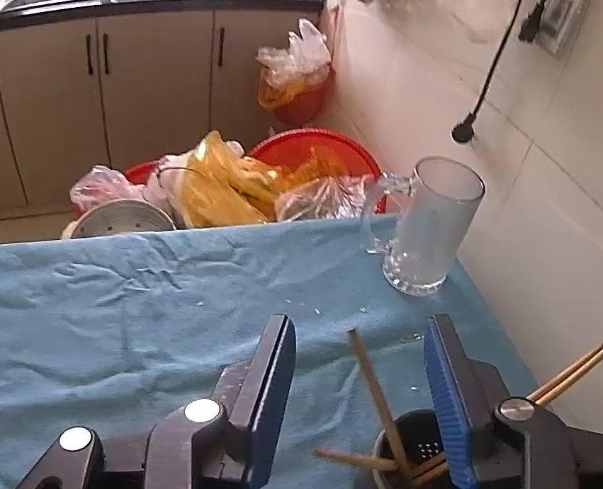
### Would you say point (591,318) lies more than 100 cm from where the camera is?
No

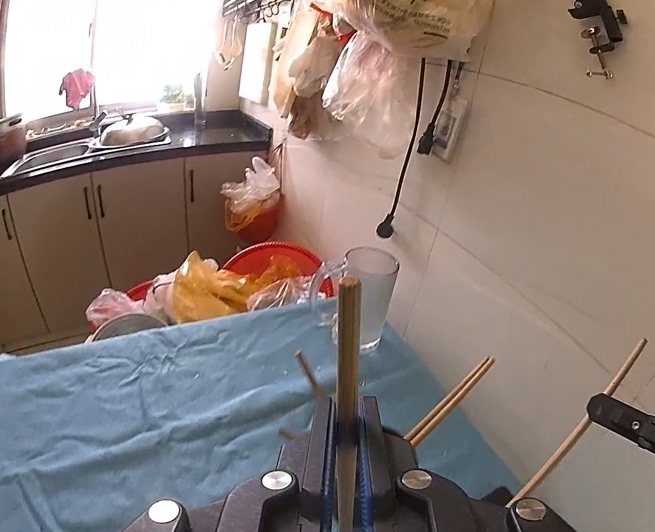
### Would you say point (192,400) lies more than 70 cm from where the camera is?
No

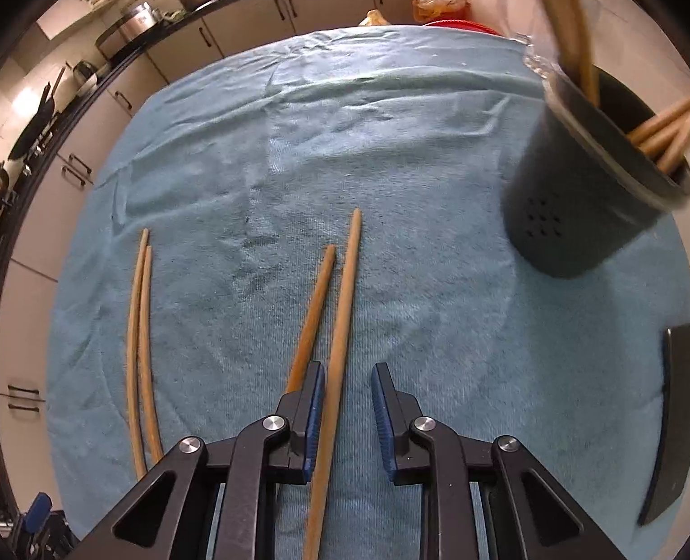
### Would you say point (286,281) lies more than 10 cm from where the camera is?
Yes

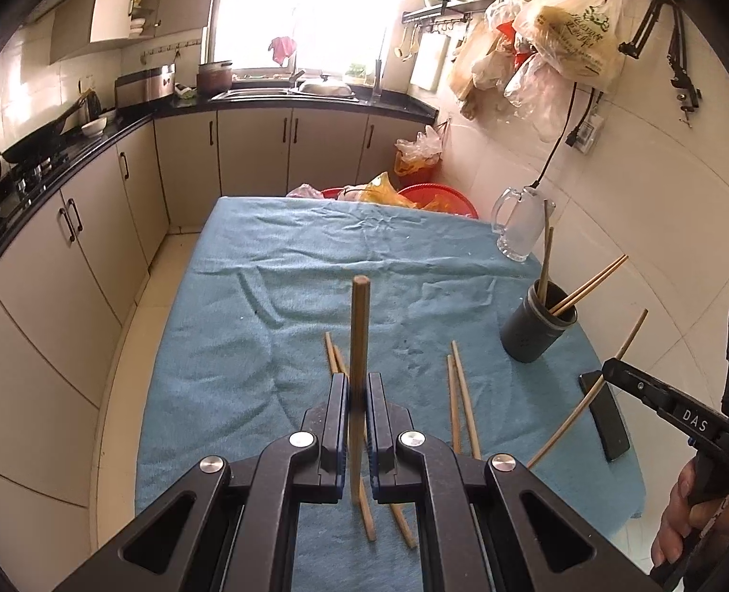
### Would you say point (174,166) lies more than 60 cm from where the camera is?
Yes

